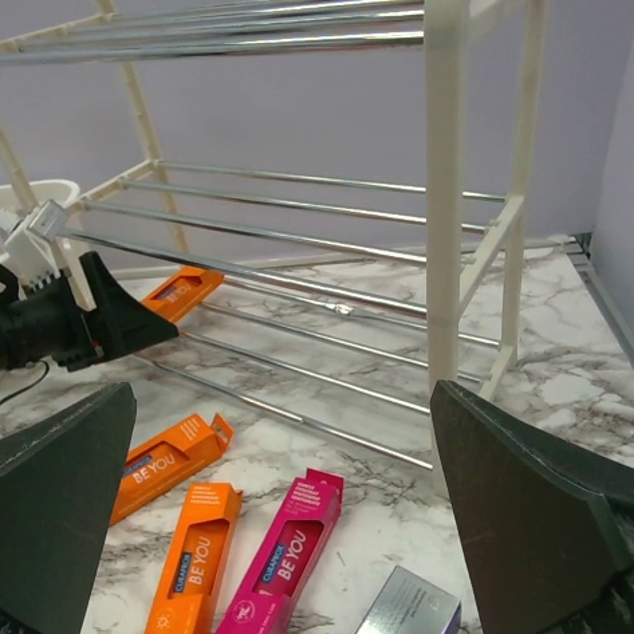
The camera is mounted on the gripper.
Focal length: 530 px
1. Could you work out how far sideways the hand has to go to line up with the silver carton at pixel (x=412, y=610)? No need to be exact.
right by 8 cm
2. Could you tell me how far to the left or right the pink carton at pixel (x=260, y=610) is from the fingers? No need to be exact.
left by 2 cm
